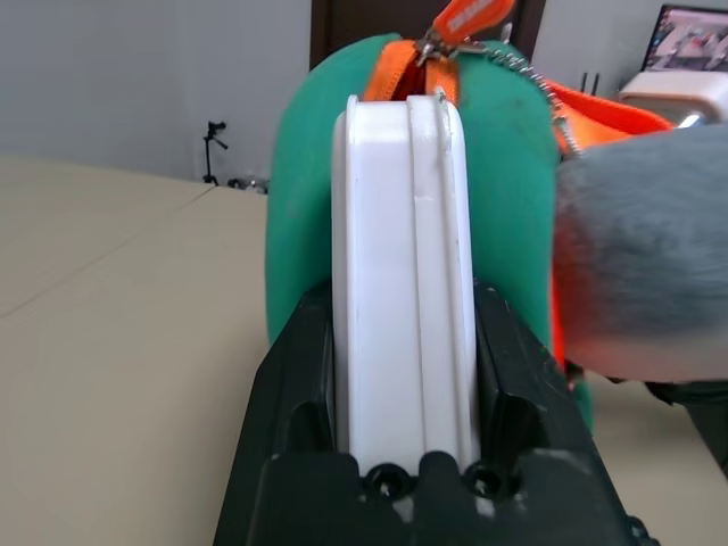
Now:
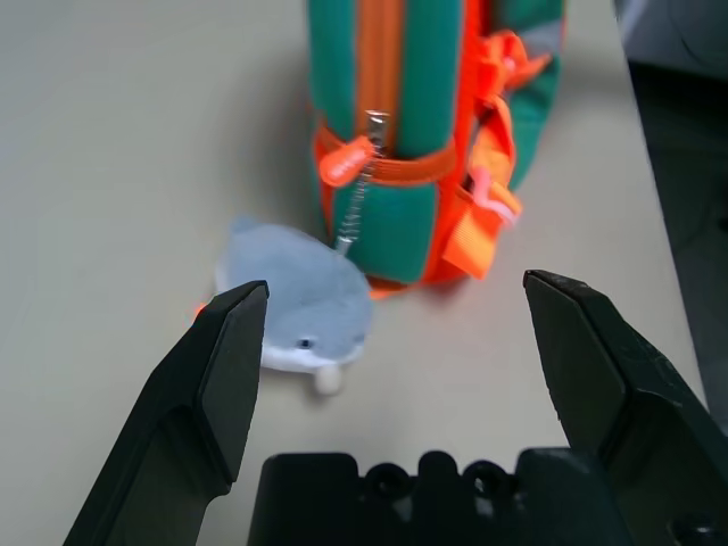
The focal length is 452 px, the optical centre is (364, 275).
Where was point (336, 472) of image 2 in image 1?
on the gripper
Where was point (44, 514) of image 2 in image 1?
out of view
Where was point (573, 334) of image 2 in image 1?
on the gripper
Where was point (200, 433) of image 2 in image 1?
on the gripper
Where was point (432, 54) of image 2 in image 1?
hidden
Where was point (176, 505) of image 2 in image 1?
on the gripper
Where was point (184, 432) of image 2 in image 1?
on the gripper
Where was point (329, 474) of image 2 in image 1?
on the gripper
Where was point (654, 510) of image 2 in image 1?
on the gripper
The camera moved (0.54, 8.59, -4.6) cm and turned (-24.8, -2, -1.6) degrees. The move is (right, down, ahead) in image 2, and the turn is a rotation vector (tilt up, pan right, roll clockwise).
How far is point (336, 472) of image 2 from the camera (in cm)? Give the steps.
Match in image 1: it moves with the camera, so can't triangulate
Depth by eye ≈ 6.2 cm
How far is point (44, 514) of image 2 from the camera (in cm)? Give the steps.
Match in image 1: out of view, so can't triangulate
Depth by eye ≈ 18.3 cm
